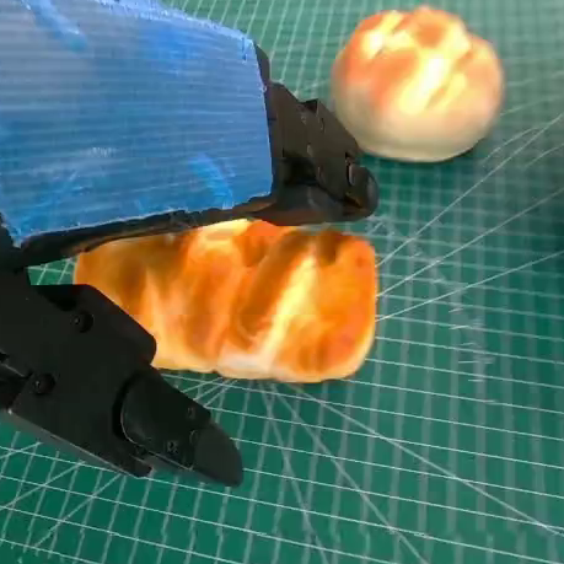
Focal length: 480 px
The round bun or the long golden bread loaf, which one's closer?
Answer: The long golden bread loaf.
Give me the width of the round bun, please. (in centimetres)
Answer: 7.6 cm.
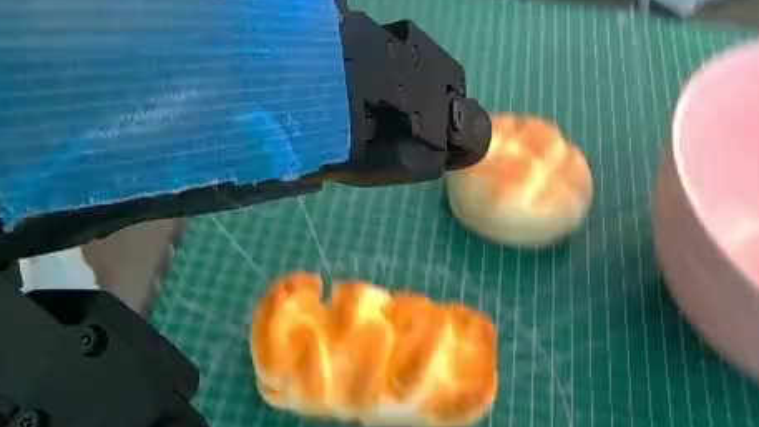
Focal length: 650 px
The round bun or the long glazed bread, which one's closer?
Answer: The long glazed bread.
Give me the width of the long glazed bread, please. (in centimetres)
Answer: 6.1 cm.
